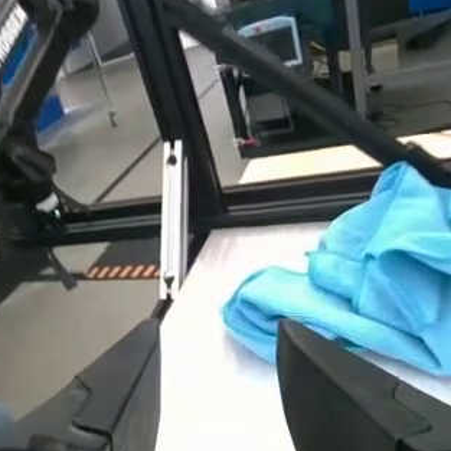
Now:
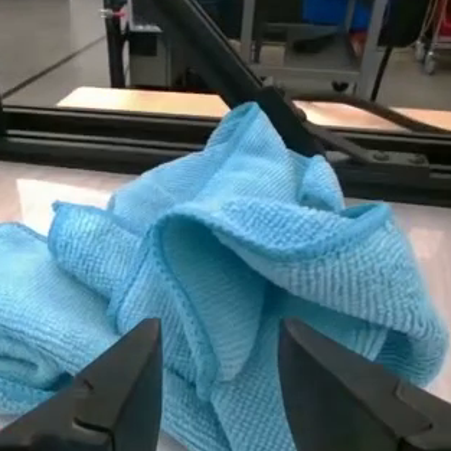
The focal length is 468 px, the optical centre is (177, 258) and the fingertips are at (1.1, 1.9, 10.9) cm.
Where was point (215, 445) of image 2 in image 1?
[427, 360]
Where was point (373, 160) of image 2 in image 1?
out of view
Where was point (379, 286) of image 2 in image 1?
out of view
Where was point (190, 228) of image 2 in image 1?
[393, 253]
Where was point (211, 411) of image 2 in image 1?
[422, 342]
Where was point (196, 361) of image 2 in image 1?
[410, 320]
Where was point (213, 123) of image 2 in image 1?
[368, 173]
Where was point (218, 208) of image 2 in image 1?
[407, 241]
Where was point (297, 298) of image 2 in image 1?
out of view
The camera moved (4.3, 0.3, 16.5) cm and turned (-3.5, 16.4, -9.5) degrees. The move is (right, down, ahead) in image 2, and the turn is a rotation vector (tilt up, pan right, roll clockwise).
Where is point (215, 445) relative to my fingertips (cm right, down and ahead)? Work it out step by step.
In image 1: (427, 360)
Lens distortion: small
Without the rotation = (427, 360) rotated by (3.5, -16.4, 9.5) degrees = (257, 347)
Parallax in y = 347 - 445 = -98 px
Pixels from centre = 347 - 258 = 89 px
Depth = (focal length * move down - pixels from centre * move ahead) / parallax = (468 * 0.3 - 89 * 16.5) / (-98) = (140.4 - 1468.5) / (-98) = -1328.1 / (-98) = 13.6 cm
Right of the camera = (x - centre x) * depth / focal length = (215 - 177) * 13.6 / 468 = 1.1 cm
Down from the camera = (y - centre y) * depth / focal length = (445 - 258) * 13.6 / 468 = 5.4 cm
Offset = (right, down, depth) - fingertips = (1.1, 5.4, 13.6) - (1.1, 1.9, 10.9) = (0.0, 3.5, 2.7) cm
Between the fingers? no
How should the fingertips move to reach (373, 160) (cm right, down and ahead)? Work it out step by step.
In image 1: out of view, so can't triangulate
Depth by eye ≈ 27.6 cm
Right of the camera = (x - centre x) * depth / focal length = (373 - 177) * 27.6 / 468 = 11.6 cm
Down from the camera = (y - centre y) * depth / focal length = (160 - 258) * 27.6 / 468 = -5.8 cm
Offset = (right, down, depth) - fingertips = (11.6, -5.8, 27.6) - (1.1, 1.9, 10.9) = (10.5, -7.7, 16.7) cm
Between the fingers? no
